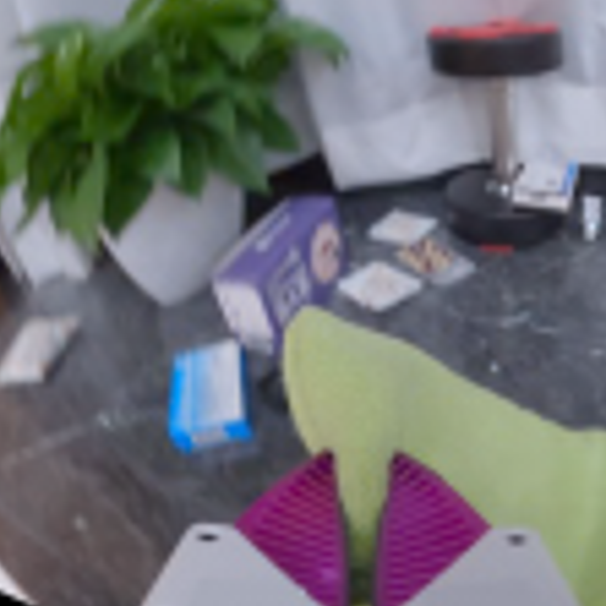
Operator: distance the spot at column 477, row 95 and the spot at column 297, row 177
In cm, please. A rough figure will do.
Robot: 34 cm
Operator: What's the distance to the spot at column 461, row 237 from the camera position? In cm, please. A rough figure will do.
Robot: 59 cm
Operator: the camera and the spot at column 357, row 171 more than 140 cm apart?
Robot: no
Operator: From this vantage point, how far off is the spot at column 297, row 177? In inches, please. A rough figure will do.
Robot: 31 in
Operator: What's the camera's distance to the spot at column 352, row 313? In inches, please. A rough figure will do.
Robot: 21 in
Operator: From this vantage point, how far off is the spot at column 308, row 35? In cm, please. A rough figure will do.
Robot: 48 cm
